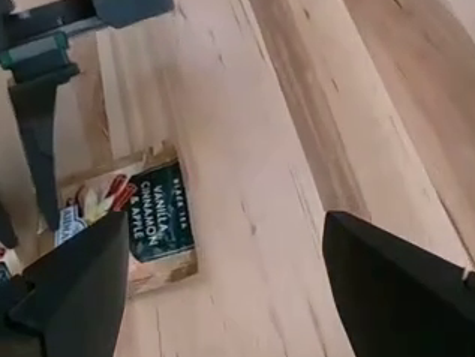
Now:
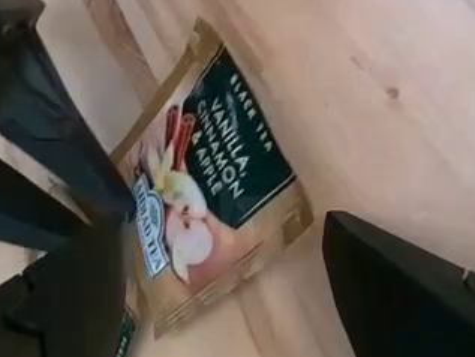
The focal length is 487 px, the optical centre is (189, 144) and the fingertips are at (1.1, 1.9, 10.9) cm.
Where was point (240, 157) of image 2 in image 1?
[162, 224]
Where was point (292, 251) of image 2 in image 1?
[170, 287]
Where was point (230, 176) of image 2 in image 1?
[151, 231]
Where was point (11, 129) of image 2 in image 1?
[28, 135]
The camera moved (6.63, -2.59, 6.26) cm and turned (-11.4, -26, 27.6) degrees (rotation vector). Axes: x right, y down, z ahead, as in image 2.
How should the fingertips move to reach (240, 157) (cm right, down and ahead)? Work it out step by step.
Match in image 1: (162, 224)
Lens distortion: small
Without the rotation = (162, 224) rotated by (11.4, 26, -27.6) degrees = (405, 79)
Disparity in x = 405 − 240 = 165 px
Pixels from centre = 405 − 189 = 216 px
Depth = (focal length × move right − pixels from centre × move ahead) / disparity = (487 × 6.63 − 216 × 6.26) / 165 = (3228.81 − 1352.16) / 165 = 1876.65 / 165 = 11.4 cm
Right of the camera = (x − centre x) × depth / focal length = (240 − 189) × 11.4 / 487 = 1.2 cm
Down from the camera = (y − centre y) × depth / focal length = (157 − 144) × 11.4 / 487 = 0.3 cm
From the fingertips = (right, down, depth) − fingertips = (1.2, 0.3, 11.4) − (1.1, 1.9, 10.9) = (0.1, -1.6, 0.5) cm
Would the fingertips close on that exact spot? maybe
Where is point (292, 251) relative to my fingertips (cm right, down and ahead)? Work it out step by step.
Match in image 1: (170, 287)
Lens distortion: small
Without the rotation = (170, 287) rotated by (11.4, 26, -27.6) degrees = (445, 135)
Disparity in x = 445 − 292 = 153 px
Pixels from centre = 445 − 189 = 256 px
Depth = (focal length × move right − pixels from centre × move ahead) / disparity = (487 × 6.63 − 256 × 6.26) / 153 = (3228.81 − 1602.56) / 153 = 1626.25 / 153 = 10.6 cm
Right of the camera = (x − centre x) × depth / focal length = (292 − 189) × 10.6 / 487 = 2.2 cm
Down from the camera = (y − centre y) × depth / focal length = (251 − 144) × 10.6 / 487 = 2.3 cm
From the fingertips = (right, down, depth) − fingertips = (2.2, 2.3, 10.6) − (1.1, 1.9, 10.9) = (1.1, 0.4, -0.3) cm
Would the fingertips close on that exact spot? yes
